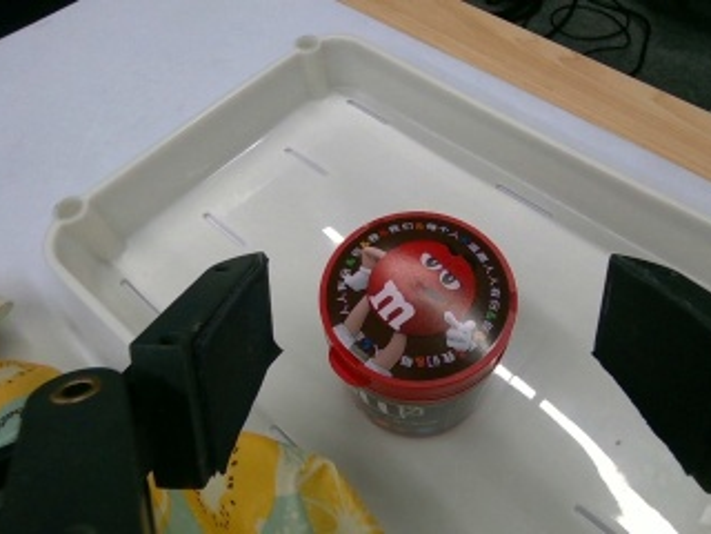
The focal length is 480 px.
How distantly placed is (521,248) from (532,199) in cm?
3.3

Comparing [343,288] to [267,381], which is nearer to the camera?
[343,288]

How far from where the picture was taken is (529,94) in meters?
0.30

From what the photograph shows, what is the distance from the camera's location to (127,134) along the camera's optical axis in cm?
32.4

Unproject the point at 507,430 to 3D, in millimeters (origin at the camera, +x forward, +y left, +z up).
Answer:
(199, -65, -69)

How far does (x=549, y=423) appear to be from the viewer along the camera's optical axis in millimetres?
199

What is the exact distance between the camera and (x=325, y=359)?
0.741 ft

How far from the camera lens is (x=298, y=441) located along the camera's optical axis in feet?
0.68

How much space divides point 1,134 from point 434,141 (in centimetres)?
28.5

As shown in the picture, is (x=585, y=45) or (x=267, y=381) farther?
(x=585, y=45)

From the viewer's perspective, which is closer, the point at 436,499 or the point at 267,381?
the point at 436,499

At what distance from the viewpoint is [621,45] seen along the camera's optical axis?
52.63 inches

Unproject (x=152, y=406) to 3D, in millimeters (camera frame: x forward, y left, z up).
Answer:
(69, 28, -19)

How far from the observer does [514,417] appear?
0.20 m

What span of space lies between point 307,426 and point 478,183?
0.521ft

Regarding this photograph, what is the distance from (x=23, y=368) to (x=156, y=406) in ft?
0.57

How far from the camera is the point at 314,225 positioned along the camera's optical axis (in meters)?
0.27

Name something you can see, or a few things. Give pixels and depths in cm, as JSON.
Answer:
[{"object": "white tray", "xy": [89, 210], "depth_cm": 24.4}, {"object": "red candy tub", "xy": [418, 323], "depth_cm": 14.8}]
